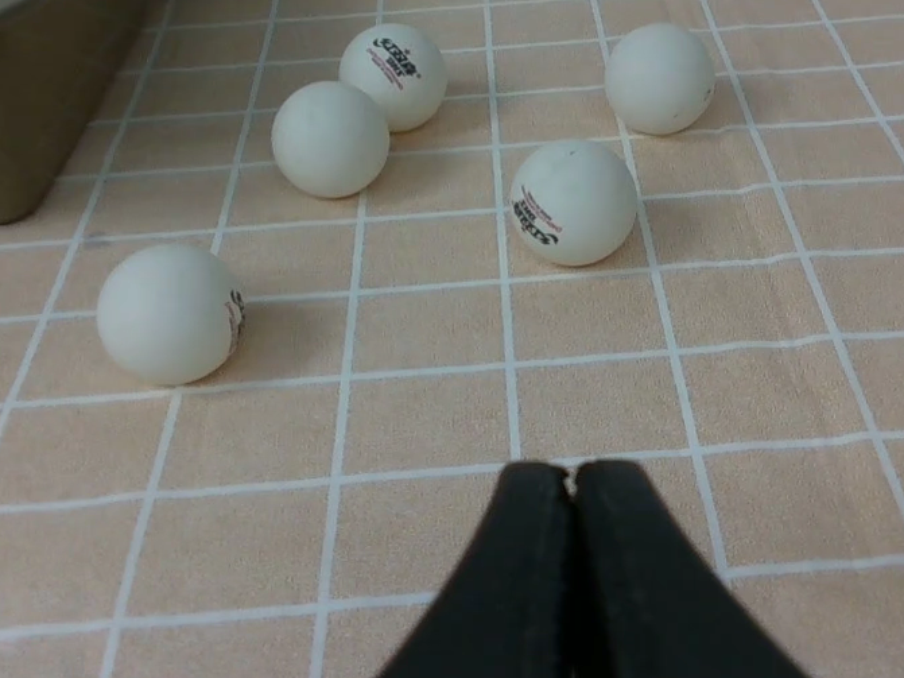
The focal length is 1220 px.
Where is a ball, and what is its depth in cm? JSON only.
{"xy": [173, 312], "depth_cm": 33.3}
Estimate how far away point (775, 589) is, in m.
0.288
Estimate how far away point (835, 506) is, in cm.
30.6
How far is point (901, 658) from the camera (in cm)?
27.1
